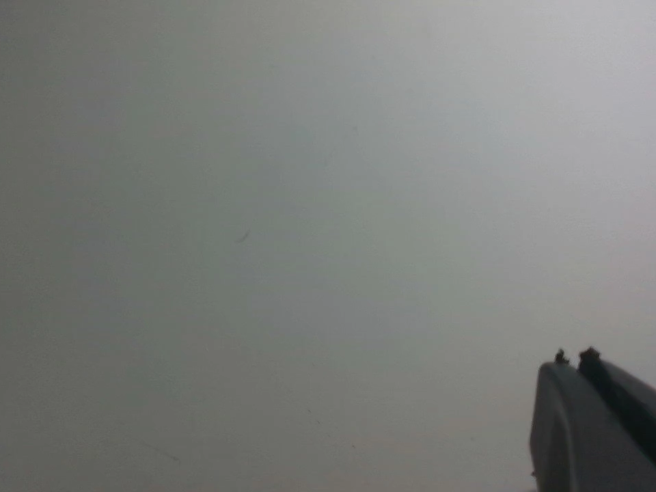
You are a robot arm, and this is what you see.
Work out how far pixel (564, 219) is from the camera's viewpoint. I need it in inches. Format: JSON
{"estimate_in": 27.0}
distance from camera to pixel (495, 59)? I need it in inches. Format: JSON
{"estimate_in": 26.4}
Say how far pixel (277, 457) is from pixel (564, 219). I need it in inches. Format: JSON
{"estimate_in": 16.3}
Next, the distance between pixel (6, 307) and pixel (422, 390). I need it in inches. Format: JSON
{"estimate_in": 17.8}
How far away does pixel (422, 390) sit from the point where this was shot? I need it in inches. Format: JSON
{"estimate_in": 27.2}
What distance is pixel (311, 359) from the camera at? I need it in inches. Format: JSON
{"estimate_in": 26.7}
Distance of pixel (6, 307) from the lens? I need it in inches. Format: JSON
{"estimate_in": 25.5}
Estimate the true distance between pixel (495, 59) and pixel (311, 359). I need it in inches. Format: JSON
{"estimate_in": 15.0}
